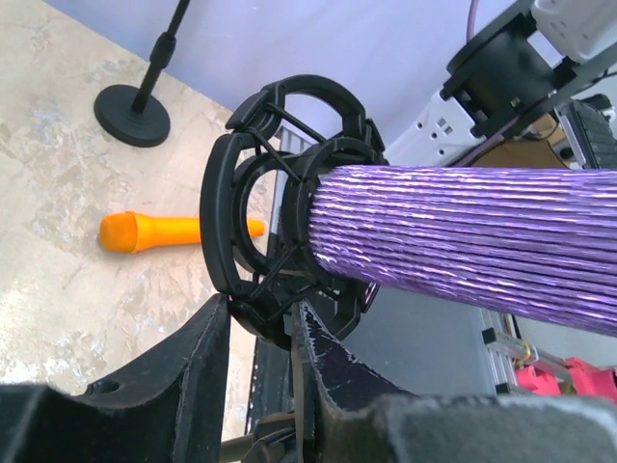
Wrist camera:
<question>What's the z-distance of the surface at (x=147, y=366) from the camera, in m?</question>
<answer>0.081</answer>
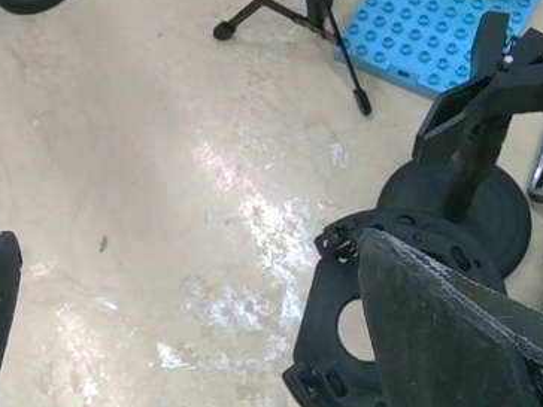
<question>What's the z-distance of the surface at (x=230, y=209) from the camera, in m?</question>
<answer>0.541</answer>
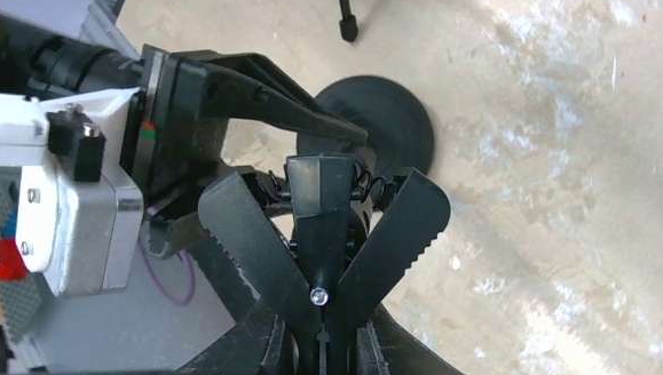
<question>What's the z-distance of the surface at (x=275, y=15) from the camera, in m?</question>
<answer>0.524</answer>
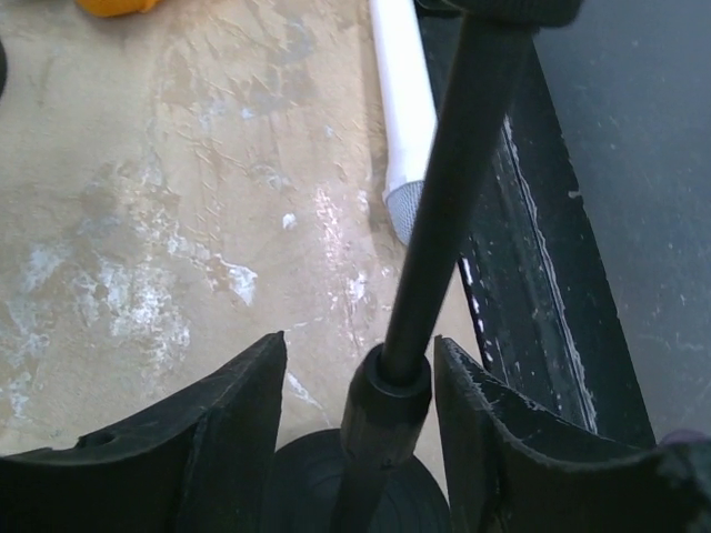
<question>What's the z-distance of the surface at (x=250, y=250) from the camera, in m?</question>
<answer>0.288</answer>
